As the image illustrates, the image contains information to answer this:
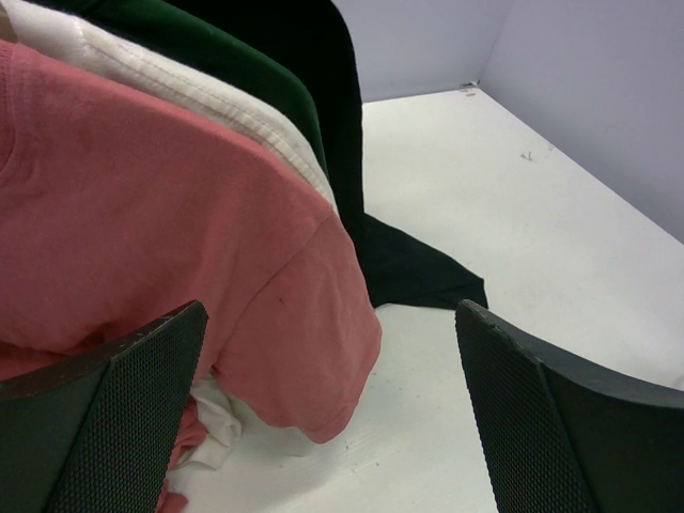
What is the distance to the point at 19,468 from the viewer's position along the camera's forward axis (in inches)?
2.58

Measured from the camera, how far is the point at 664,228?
760 millimetres

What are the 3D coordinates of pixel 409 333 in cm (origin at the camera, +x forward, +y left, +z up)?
(50.3, -7.4, -8.9)

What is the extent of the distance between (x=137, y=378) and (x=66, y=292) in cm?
19.2

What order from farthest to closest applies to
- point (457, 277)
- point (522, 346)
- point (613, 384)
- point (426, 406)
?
1. point (457, 277)
2. point (426, 406)
3. point (522, 346)
4. point (613, 384)

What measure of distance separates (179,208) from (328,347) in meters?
0.132

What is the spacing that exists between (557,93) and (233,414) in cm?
88.2

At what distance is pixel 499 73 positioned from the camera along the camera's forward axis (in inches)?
38.62

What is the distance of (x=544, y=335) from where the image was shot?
53.4 centimetres

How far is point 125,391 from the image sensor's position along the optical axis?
0.096m

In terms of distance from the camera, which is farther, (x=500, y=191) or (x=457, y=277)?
(x=500, y=191)

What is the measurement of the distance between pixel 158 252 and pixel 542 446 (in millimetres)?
199

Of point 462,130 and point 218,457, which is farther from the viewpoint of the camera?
point 462,130

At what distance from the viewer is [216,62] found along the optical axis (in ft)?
0.748

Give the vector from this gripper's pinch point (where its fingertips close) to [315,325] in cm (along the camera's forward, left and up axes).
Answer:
(10.5, 1.2, -1.5)

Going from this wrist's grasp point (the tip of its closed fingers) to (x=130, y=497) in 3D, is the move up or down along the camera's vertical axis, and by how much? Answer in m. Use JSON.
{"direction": "down", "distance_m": 0.032}

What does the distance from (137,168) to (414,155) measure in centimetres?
62.6

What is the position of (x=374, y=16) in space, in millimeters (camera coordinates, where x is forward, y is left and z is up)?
(768, -48, 452)

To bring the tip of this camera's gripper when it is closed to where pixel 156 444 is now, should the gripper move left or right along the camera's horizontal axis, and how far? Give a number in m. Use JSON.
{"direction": "left", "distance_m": 0.044}

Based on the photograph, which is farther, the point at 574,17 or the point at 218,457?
the point at 574,17

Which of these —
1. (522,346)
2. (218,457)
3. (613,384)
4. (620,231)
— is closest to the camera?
(613,384)

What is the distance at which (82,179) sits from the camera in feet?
0.609

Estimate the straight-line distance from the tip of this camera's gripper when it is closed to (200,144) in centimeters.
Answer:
9.3

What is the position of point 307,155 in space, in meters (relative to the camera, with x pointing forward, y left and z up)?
(0.213, 0.021, 0.053)

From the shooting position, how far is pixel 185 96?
17.9 cm

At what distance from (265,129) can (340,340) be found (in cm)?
14.7

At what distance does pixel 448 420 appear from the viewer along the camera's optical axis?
1.439ft
